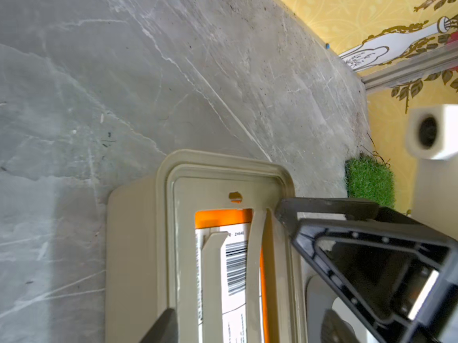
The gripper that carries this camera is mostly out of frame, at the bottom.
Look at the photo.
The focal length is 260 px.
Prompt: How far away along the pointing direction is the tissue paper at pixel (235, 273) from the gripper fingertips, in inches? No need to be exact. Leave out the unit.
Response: 3

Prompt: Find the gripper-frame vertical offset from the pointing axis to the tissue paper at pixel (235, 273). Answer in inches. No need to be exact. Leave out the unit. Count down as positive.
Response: 2

